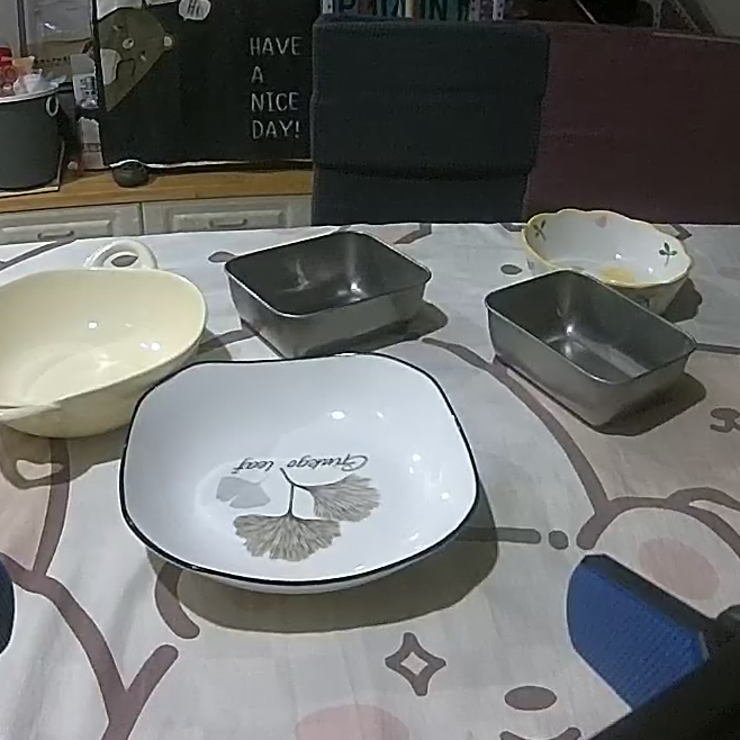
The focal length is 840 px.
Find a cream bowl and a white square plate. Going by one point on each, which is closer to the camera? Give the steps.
Cream bowl: at (57, 354), depth ~ 62.1 cm
White square plate: at (301, 471), depth ~ 51.4 cm
Comparison: 51.4 < 62.1
Answer: white square plate
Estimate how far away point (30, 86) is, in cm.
218.3
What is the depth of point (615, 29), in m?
1.934
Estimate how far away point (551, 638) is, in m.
0.395
